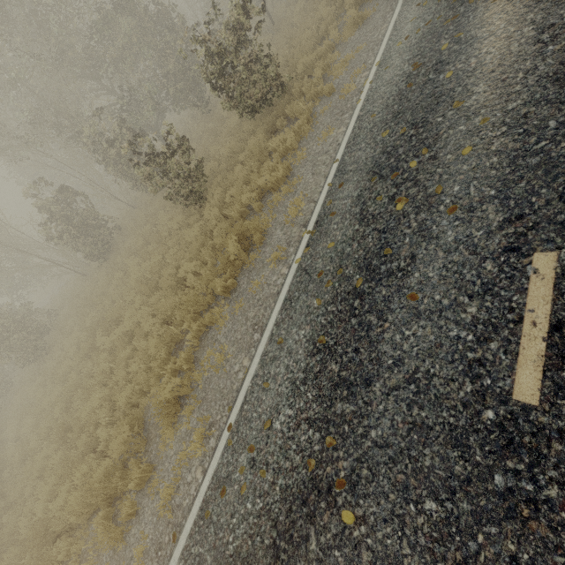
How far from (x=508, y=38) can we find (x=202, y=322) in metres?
7.58

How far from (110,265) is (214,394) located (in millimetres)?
13949

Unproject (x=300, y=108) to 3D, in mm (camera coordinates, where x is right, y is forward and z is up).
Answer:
(540, 8430, 5203)

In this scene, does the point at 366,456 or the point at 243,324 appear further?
the point at 243,324

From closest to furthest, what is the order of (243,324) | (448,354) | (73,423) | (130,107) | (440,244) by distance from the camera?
1. (448,354)
2. (440,244)
3. (243,324)
4. (73,423)
5. (130,107)

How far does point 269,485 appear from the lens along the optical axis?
369 cm

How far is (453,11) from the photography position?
5852 millimetres

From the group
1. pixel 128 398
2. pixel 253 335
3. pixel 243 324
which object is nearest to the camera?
pixel 253 335

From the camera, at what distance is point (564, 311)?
2.55m

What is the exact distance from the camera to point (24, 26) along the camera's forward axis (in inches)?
472

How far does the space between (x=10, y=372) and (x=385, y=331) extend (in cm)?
2827

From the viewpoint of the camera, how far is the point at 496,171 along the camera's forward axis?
3594 millimetres

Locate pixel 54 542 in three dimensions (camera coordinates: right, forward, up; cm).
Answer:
(-592, 733, -674)

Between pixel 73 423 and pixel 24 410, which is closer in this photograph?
pixel 73 423

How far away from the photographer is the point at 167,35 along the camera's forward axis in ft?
48.7

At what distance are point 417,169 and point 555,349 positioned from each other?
3.15 metres

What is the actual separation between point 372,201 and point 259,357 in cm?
336

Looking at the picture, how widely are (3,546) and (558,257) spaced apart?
560 inches

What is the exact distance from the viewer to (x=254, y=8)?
328 inches

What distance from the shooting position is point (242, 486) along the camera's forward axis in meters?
3.95

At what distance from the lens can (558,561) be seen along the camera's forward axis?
1973 mm

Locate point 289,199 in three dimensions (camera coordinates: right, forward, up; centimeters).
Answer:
(17, 720, 212)

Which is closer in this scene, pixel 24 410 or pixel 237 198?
pixel 237 198
